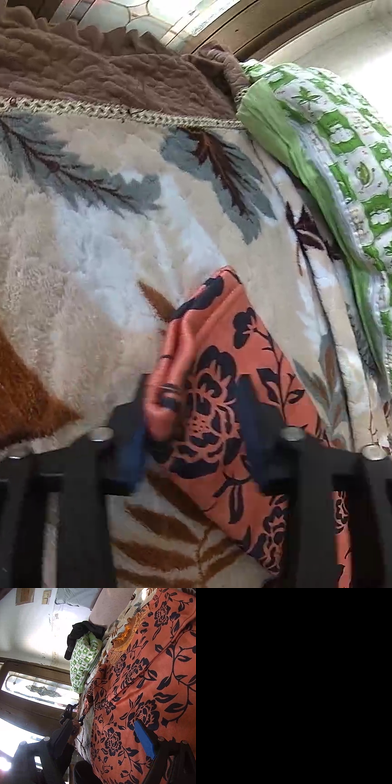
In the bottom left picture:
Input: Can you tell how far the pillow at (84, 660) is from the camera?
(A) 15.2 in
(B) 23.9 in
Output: (B) 23.9 in
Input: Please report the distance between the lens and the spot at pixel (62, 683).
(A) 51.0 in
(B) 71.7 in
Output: (A) 51.0 in
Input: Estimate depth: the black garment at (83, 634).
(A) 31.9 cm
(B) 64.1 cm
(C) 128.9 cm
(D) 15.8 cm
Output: (B) 64.1 cm
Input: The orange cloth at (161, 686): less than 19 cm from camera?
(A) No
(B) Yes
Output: (B) Yes
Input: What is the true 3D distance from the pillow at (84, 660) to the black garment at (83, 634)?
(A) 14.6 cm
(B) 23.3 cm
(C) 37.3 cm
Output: (B) 23.3 cm
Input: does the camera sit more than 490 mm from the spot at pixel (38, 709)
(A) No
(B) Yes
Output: (B) Yes
